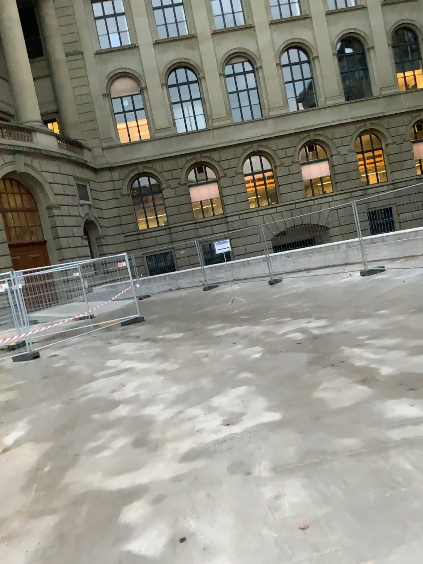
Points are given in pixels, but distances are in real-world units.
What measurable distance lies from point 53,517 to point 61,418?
7.02 ft

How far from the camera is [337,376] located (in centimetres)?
455

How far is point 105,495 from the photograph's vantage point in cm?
305

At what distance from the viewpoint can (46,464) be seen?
12.5 ft

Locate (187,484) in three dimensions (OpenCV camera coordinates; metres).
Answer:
(-0.15, 1.32, 2.95)

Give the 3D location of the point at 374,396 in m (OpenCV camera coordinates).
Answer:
(1.34, 0.98, 3.81)

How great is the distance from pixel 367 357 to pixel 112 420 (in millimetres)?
2720

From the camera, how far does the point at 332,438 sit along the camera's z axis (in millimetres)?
3201

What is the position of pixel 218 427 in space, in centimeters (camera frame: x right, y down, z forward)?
(6, 125, 386)

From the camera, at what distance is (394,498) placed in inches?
93.7

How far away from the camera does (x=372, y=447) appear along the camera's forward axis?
2.95 metres

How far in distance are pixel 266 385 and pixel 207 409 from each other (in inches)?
28.6

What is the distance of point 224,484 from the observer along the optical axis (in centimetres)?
285

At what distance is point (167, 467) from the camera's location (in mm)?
3279

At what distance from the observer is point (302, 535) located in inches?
87.2
